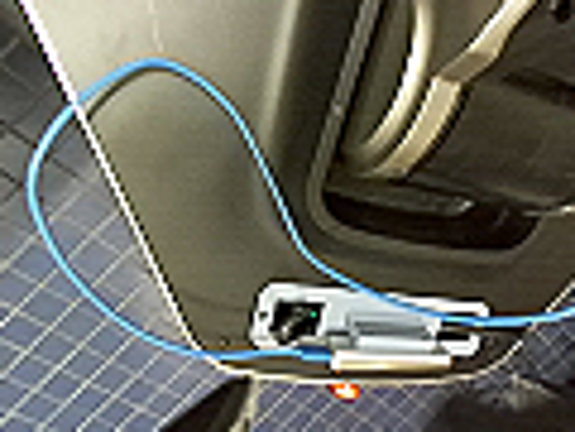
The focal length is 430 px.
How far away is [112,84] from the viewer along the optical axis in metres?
0.255

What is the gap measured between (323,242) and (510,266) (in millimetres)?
187

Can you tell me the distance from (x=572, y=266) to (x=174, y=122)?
0.387 metres

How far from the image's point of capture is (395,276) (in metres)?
0.347

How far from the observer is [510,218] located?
366 millimetres

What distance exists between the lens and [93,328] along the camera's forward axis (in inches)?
26.12

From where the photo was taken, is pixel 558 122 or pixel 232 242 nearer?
pixel 558 122

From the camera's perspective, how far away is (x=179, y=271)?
11.79 inches

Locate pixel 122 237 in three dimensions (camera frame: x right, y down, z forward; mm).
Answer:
(-236, 31, 627)

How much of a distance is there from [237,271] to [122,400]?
1.799ft

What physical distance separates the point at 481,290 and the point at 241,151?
25.1 cm

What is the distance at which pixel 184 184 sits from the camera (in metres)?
0.283

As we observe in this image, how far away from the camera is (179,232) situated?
0.957ft

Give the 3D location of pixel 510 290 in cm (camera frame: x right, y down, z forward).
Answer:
(20.9, 7.0, 38.7)

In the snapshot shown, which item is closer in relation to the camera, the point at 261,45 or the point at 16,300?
the point at 261,45

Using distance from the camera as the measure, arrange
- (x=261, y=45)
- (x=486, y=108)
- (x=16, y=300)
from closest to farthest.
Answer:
1. (x=486, y=108)
2. (x=261, y=45)
3. (x=16, y=300)

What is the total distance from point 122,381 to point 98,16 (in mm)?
624

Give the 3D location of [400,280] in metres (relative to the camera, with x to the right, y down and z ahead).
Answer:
(0.094, 0.054, 0.350)

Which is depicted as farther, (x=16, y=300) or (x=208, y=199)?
(x=16, y=300)

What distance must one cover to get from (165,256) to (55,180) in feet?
1.201

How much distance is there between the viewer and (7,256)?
59.5cm

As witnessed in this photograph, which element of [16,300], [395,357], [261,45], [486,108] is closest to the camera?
[486,108]

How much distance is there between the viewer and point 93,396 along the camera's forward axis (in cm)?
70.4
